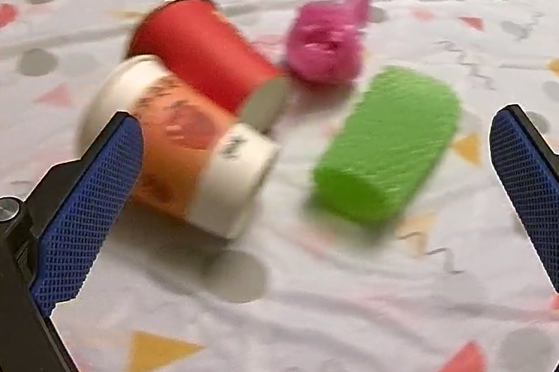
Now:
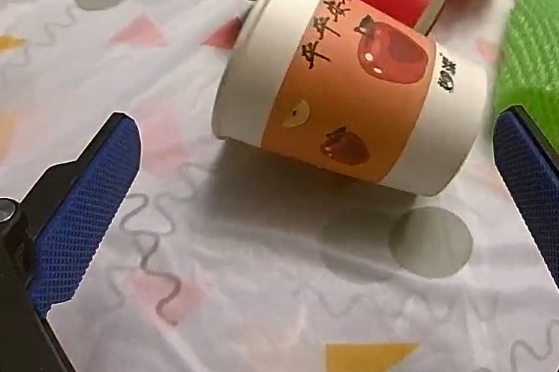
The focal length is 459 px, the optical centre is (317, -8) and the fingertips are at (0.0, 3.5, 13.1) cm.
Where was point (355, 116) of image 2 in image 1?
[158, 167]
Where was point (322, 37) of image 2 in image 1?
[140, 110]
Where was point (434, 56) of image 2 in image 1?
[224, 133]
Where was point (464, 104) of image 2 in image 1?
[238, 171]
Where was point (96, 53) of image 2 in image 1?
[24, 107]
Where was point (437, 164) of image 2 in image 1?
[221, 214]
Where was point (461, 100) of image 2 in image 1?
[236, 168]
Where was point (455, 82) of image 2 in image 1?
[240, 154]
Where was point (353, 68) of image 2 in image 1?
[157, 133]
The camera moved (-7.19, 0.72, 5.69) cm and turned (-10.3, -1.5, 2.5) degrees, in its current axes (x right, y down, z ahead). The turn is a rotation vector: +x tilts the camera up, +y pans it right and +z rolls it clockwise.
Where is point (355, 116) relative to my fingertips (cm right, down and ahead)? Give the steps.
In image 1: (158, 167)
Lens distortion: too large to triangulate
Depth by eye ≈ 13.5 cm
Right of the camera = (x − centre x) × depth / focal length = (355 − 317) × 13.5 / 459 = 1.1 cm
Down from the camera = (y − centre y) × depth / focal length = (116 − (-8)) × 13.5 / 459 = 3.6 cm
Offset = (right, down, depth) − fingertips = (1.1, 3.6, 13.5) − (0.0, 3.5, 13.1) = (1.1, 0.1, 0.4) cm
Between the fingers? yes
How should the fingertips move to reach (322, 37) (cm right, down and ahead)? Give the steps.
In image 1: (140, 110)
Lens distortion: too large to triangulate
Depth by eye ≈ 13.9 cm
Right of the camera = (x − centre x) × depth / focal length = (322 − 317) × 13.9 / 459 = 0.2 cm
Down from the camera = (y − centre y) × depth / focal length = (37 − (-8)) × 13.9 / 459 = 1.4 cm
Offset = (right, down, depth) − fingertips = (0.2, 1.4, 13.9) − (0.0, 3.5, 13.1) = (0.2, -2.1, 0.8) cm
Between the fingers? no
